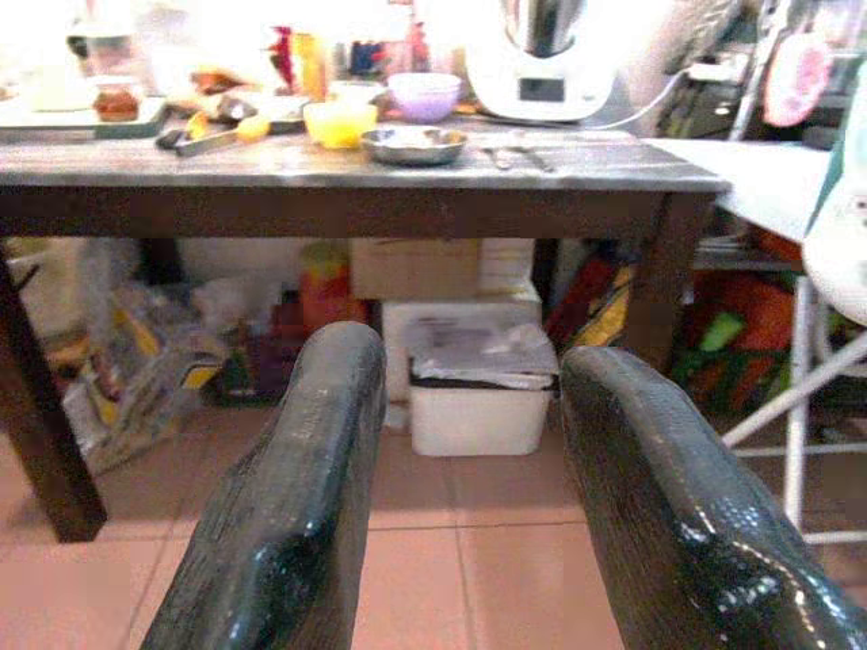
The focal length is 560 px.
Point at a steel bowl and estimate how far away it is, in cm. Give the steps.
Pixel: (393, 145)
Edges: (363, 146), (462, 146)
Size in the image = 462 - 363 = 99 px
Actual size ≈ 12.8 cm
Distance from the camera = focal length × actual size / size in the image = 560 × 12.8 / 99 = 72.4 cm
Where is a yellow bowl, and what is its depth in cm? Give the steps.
Pixel: (335, 122)
Edges: (306, 125), (374, 125)
Size in the image = 374 - 306 = 68 px
Actual size ≈ 9.5 cm
Distance from the camera = focal length × actual size / size in the image = 560 × 9.5 / 68 = 78.2 cm
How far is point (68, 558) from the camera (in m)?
0.95
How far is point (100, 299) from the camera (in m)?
1.18
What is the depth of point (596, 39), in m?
1.03
